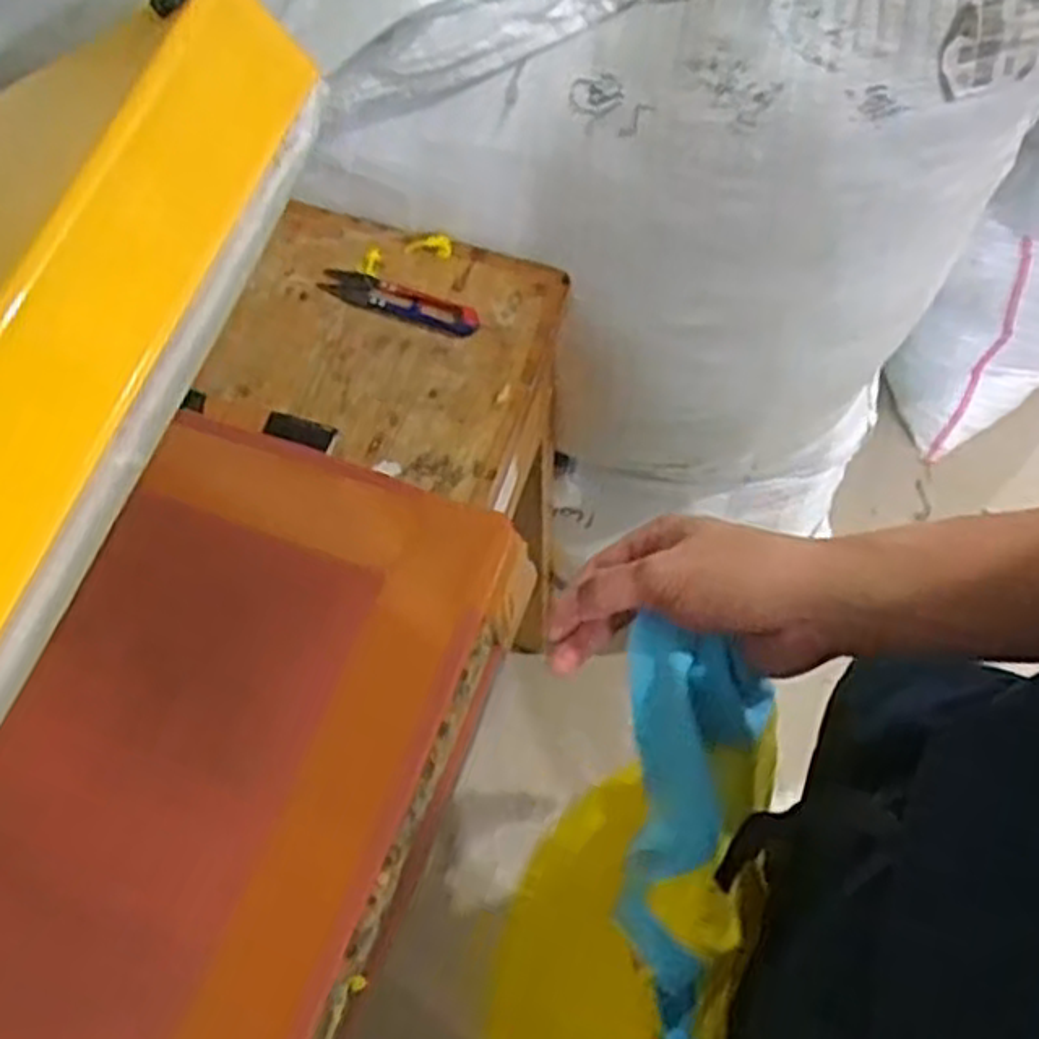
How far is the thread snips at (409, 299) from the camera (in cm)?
69.2
